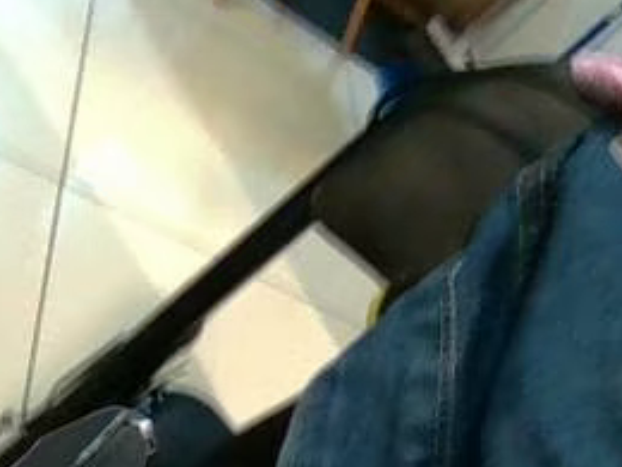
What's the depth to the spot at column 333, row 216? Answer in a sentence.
I'd say 597mm.
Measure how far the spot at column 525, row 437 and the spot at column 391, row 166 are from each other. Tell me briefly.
346mm or so.
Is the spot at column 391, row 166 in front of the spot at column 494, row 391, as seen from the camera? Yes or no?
no
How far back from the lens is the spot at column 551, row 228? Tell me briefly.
Approximately 297mm.
